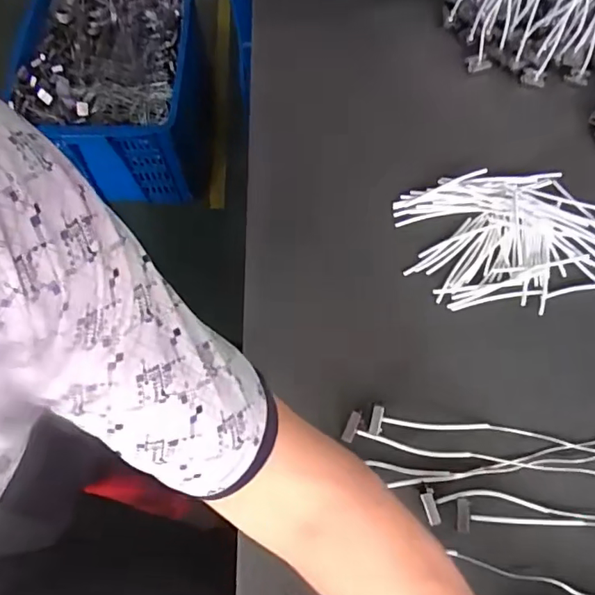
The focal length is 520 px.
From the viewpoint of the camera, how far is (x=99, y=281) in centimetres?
23.7

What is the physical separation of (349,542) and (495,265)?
0.42m

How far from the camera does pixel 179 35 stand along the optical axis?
159.6 cm

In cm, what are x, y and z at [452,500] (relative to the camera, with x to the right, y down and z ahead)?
(15.8, 20.6, 52.7)

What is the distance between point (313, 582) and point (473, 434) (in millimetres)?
276

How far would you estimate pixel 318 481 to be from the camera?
320 millimetres

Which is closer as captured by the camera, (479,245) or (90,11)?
(479,245)

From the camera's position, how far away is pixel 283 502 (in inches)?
12.67

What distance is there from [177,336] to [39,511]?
1.091 feet

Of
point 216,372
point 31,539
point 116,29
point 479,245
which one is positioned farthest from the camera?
point 116,29

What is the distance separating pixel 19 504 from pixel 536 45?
0.87 meters

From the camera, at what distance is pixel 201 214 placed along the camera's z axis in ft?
5.37

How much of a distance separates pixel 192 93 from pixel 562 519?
5.184 feet

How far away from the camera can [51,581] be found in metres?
0.49

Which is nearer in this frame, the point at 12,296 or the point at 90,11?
the point at 12,296

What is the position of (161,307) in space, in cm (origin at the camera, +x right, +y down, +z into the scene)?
(-7.1, 0.5, 27.3)

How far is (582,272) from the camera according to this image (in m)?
0.63

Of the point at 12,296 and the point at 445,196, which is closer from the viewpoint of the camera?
the point at 12,296

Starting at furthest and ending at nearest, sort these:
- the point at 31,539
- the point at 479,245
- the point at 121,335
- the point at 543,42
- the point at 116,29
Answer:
the point at 116,29 → the point at 543,42 → the point at 479,245 → the point at 31,539 → the point at 121,335

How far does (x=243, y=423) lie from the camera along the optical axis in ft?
0.95

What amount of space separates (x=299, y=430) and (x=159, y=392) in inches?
4.14

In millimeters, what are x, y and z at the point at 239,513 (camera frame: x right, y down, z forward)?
(-36, 133, 322)

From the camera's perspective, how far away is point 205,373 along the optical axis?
0.914ft
